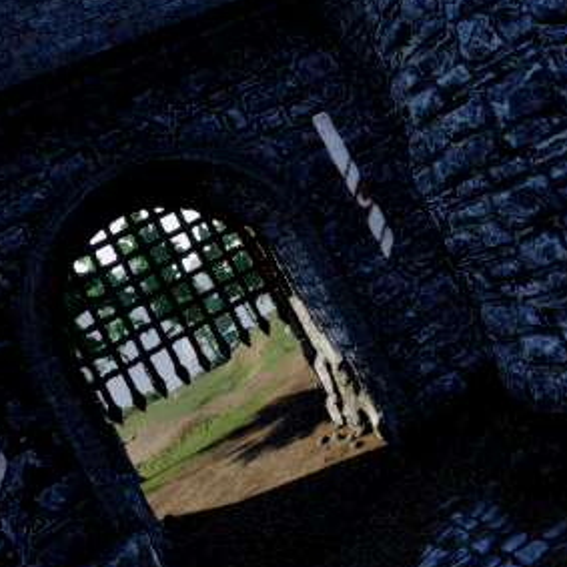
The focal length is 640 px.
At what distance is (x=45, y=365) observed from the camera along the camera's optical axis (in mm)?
10419

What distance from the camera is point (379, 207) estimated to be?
483 inches

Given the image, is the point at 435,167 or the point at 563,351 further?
the point at 435,167

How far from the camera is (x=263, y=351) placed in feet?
121

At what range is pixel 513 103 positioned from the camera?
8600 millimetres

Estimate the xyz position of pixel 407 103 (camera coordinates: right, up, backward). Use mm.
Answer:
(2087, 3032, -10250)

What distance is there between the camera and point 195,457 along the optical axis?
1972cm

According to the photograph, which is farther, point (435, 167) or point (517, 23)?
point (435, 167)

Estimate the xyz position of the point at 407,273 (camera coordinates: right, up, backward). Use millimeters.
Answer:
(2416, 267, -12350)

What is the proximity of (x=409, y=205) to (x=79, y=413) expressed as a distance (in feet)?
22.7

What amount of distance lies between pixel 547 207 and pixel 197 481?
1209 centimetres

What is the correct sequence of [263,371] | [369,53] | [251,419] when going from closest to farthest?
[369,53] → [251,419] → [263,371]

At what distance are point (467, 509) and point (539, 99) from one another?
561cm

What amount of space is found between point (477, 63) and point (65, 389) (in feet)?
26.4

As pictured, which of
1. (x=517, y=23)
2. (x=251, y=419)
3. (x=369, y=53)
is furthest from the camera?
(x=251, y=419)

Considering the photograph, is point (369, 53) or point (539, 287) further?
point (369, 53)

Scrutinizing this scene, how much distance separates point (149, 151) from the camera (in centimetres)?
1100

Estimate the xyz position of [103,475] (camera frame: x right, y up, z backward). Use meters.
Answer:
(-2.74, -2.85, -10.63)

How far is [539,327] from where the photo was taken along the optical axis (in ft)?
32.0

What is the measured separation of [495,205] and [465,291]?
3615 mm

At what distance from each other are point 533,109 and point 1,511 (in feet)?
32.0

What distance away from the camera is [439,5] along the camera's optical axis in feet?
29.4

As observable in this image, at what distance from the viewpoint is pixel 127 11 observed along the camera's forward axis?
10657 mm
